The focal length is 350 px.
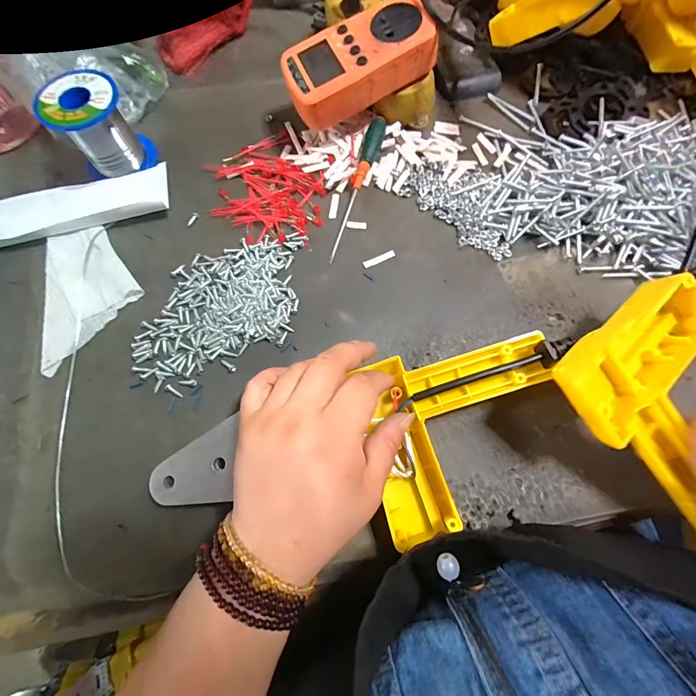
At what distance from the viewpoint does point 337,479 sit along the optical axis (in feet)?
0.570

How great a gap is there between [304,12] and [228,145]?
22.5 centimetres

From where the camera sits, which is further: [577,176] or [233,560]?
[577,176]

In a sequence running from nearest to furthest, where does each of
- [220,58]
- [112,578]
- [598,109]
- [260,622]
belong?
[260,622], [112,578], [598,109], [220,58]

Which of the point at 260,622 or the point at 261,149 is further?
the point at 261,149

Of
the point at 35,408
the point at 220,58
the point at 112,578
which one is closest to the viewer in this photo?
the point at 112,578

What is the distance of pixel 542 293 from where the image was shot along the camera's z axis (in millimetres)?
284

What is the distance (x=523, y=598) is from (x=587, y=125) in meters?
0.399

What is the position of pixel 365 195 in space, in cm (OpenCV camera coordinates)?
(1.6, -14.1, 32.3)

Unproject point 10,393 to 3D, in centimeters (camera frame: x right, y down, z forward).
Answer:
(-26.5, 3.6, 27.4)

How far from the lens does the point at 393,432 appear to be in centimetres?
22.1

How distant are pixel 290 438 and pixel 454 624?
11.9cm

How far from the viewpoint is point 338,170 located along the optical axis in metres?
0.331

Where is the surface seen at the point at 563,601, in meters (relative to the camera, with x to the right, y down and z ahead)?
(0.104, 0.122, 0.168)

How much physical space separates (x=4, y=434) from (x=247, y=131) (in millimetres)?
335

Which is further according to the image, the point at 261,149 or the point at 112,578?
the point at 261,149

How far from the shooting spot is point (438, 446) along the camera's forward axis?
0.829 ft

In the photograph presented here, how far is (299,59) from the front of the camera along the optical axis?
30.1 cm

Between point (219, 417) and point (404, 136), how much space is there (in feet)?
1.007

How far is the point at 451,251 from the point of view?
30.5 cm

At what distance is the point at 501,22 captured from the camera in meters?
0.345

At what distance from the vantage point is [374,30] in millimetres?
294

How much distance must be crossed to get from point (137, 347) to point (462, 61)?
43.6 cm
